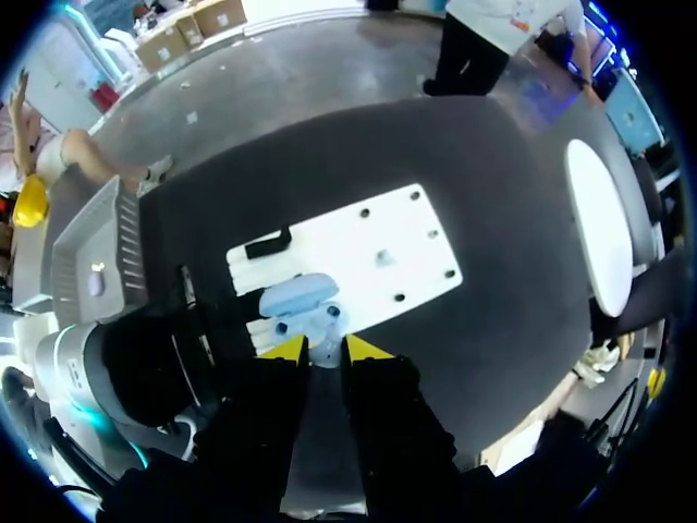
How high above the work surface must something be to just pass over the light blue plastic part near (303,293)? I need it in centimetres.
It reaches 16.8 centimetres.
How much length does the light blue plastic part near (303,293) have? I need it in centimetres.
That's around 4.6 centimetres.
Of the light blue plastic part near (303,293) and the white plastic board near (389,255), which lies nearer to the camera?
Should be the light blue plastic part.
